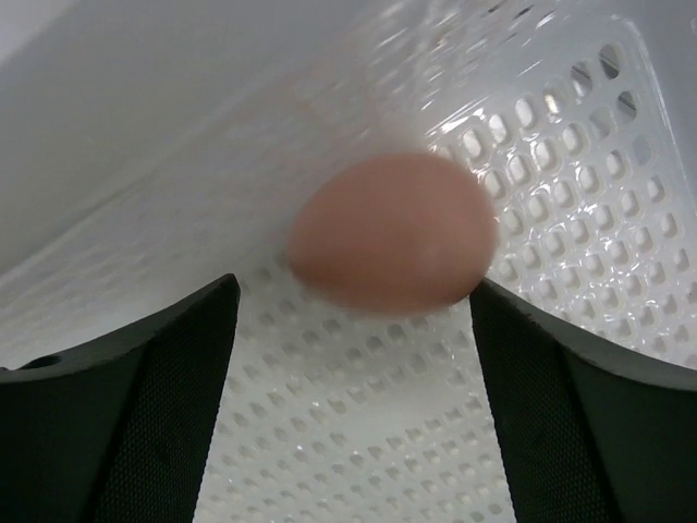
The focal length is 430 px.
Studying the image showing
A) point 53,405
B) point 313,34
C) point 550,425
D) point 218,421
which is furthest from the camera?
point 218,421

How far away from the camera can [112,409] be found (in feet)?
0.256

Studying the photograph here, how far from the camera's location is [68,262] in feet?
0.500

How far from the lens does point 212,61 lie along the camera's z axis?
0.132 meters

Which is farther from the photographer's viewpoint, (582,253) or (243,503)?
(243,503)

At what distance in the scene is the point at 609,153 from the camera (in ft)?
0.474

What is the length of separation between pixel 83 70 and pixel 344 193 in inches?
3.56

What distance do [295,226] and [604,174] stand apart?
110 mm

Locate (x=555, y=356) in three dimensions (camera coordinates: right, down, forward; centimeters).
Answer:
(4.2, 2.4, 8.7)

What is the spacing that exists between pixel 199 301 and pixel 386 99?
3.40 inches

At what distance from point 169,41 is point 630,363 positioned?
14.7cm

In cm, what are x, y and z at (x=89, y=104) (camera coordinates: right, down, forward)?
(-8.6, -4.4, 13.5)

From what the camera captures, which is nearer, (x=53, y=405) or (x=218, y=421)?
(x=53, y=405)

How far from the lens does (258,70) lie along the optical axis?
0.439 feet

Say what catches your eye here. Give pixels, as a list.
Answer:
- pink egg-shaped food [387,231]

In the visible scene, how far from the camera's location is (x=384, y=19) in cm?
13.0

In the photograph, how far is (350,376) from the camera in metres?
0.176

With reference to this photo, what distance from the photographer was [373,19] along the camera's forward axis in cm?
13.0
